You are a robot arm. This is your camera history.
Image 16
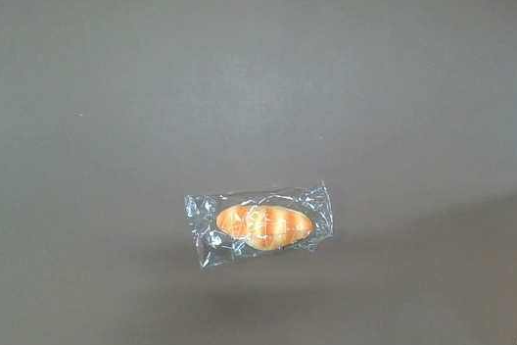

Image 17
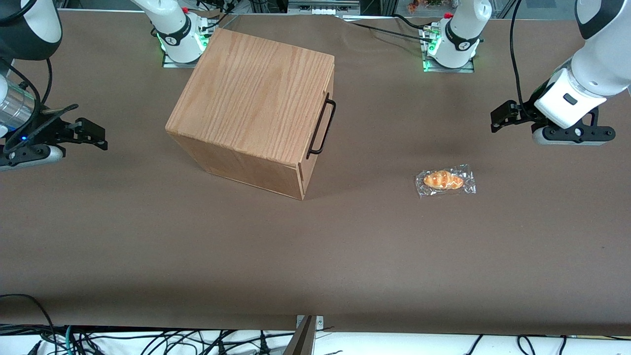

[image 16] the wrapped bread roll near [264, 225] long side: 0.131 m
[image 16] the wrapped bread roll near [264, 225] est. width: 0.062 m
